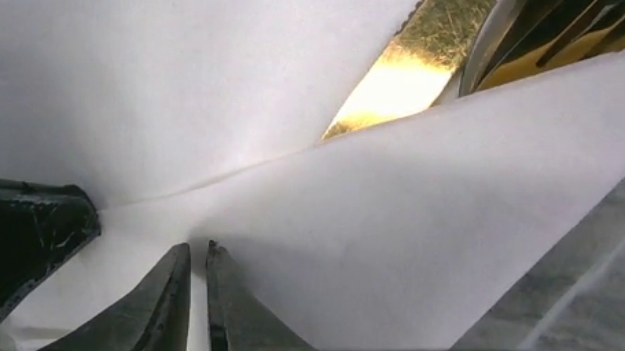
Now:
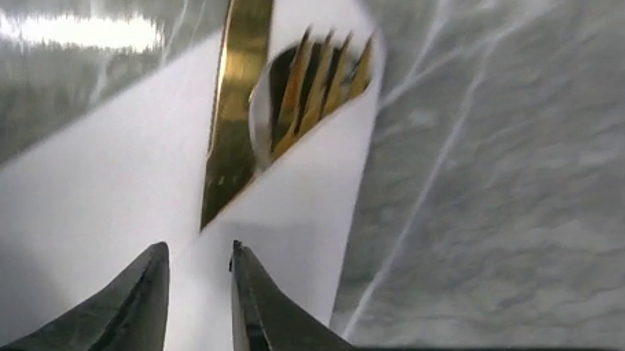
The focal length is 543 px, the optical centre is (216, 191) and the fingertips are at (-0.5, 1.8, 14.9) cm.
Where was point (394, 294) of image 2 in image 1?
[609, 309]
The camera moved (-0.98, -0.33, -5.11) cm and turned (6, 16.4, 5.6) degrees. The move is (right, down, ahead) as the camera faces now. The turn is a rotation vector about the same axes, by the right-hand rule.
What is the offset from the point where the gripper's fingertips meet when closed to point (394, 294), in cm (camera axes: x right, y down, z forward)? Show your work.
Same point in image 1: (609, 309)
Lens distortion: too large to triangulate
Estimated depth ≈ 19.2 cm
Right of the camera = (x - centre x) · depth / focal length = (394 - 216) · 19.2 / 543 = 6.3 cm
Down from the camera = (y - centre y) · depth / focal length = (294 - 191) · 19.2 / 543 = 3.6 cm
Offset = (right, down, depth) - fingertips = (6.3, 3.6, 19.2) - (-0.5, 1.8, 14.9) = (6.8, 1.8, 4.3) cm
Is that point where the fingertips would close? no
